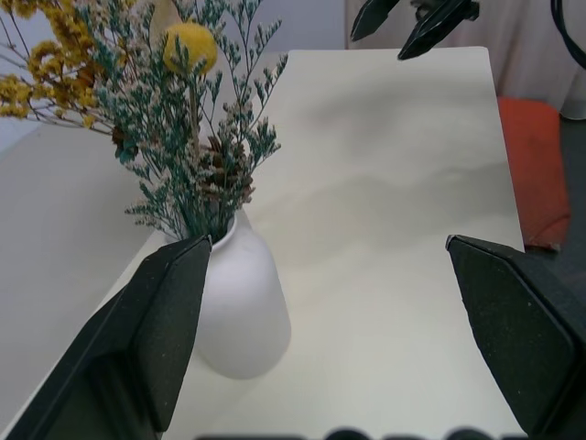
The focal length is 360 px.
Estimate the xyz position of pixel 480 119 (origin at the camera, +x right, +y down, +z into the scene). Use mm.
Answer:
(255, -141, 490)

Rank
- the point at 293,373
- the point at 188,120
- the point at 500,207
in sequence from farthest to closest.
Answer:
the point at 500,207 > the point at 293,373 > the point at 188,120

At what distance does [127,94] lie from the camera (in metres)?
0.160

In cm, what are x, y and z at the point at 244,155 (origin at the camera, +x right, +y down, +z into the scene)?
(-2.7, -3.6, 19.3)

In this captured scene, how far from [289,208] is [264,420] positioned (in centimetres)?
22.1

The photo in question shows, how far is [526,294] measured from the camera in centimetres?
7.0

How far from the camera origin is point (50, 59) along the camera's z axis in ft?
0.595

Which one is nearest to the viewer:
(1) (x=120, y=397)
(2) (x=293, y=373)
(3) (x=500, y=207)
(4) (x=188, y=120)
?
(1) (x=120, y=397)

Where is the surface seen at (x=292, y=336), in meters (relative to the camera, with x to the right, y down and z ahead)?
(-0.001, 0.097, 0.304)

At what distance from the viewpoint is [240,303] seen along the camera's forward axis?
226mm

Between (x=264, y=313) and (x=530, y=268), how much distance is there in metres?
0.195

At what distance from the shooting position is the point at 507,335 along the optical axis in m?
0.076

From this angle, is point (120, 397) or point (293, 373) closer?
point (120, 397)

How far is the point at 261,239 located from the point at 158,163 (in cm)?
9.2

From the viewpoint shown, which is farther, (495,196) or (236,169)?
(495,196)

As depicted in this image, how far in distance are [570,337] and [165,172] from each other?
0.560 feet

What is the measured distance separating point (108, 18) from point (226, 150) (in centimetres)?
7.7

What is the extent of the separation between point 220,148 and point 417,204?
267 mm

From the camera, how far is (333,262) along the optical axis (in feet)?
1.156

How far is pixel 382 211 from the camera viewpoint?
39.2cm

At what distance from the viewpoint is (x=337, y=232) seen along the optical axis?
0.379 meters

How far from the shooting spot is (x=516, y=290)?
7.2 cm

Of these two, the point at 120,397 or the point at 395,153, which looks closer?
the point at 120,397
